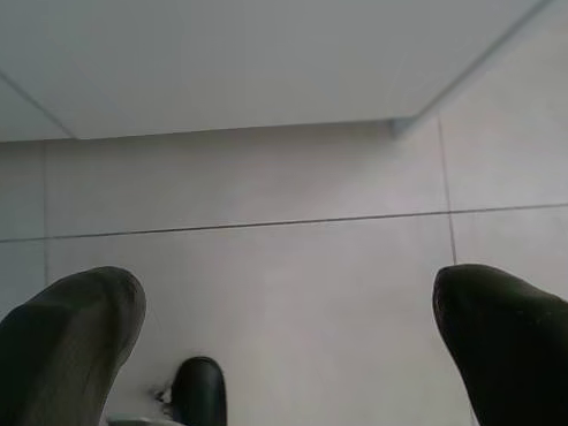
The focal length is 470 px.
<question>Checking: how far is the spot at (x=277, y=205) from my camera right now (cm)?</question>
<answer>61.3 centimetres</answer>
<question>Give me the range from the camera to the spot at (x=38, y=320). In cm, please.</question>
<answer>6.9 centimetres</answer>
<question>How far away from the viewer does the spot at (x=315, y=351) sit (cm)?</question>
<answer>59.3 centimetres</answer>
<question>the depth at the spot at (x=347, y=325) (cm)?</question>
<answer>59.8 centimetres</answer>
